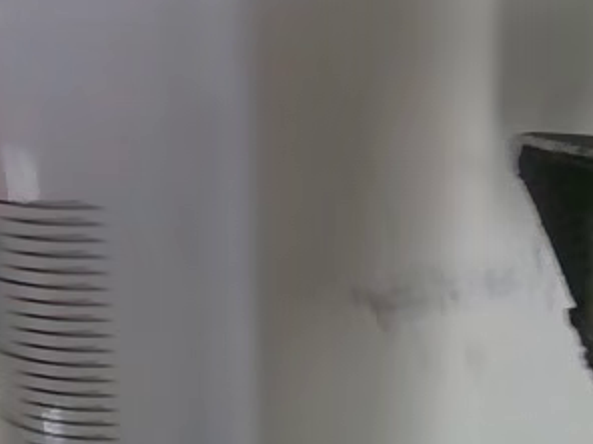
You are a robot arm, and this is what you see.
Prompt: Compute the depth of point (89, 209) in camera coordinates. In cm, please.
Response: Around 10.0 centimeters

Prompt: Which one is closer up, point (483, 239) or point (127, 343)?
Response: Point (127, 343)

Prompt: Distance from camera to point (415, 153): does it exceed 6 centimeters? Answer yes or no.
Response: Yes

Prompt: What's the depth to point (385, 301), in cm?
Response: Around 12.3 centimeters

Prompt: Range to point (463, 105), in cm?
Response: Around 11.6 centimeters

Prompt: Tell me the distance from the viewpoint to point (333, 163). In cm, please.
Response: Around 11.6 centimeters

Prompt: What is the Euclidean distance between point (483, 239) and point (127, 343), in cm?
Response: Around 5.4 centimeters

